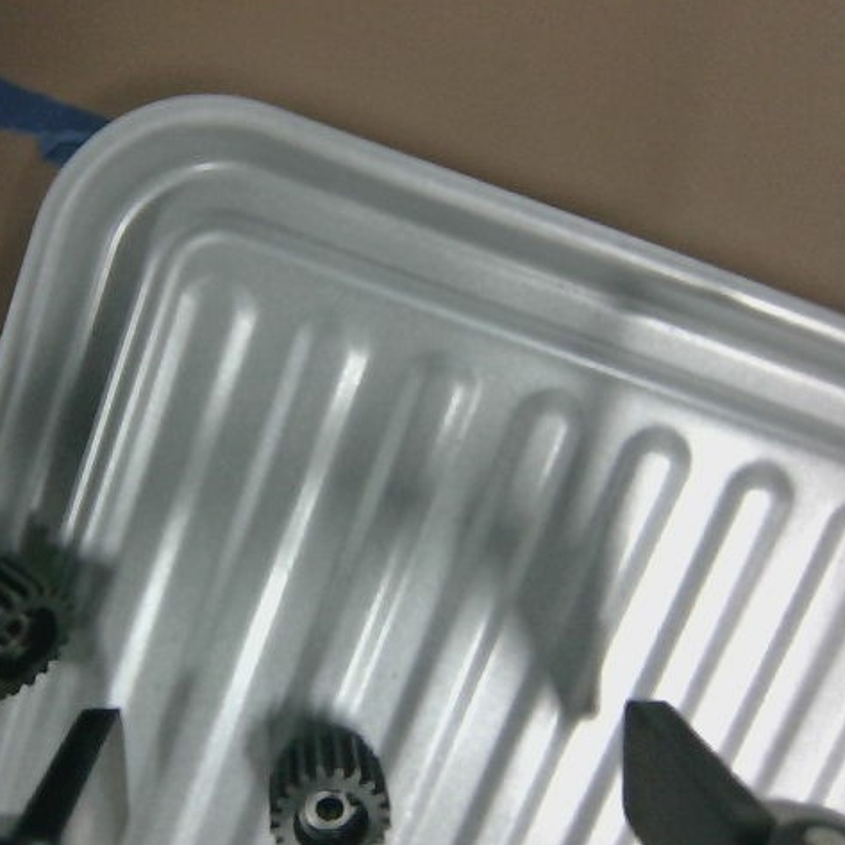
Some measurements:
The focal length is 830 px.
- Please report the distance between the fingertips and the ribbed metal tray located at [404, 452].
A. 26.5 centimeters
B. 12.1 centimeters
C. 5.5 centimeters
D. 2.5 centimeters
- C. 5.5 centimeters
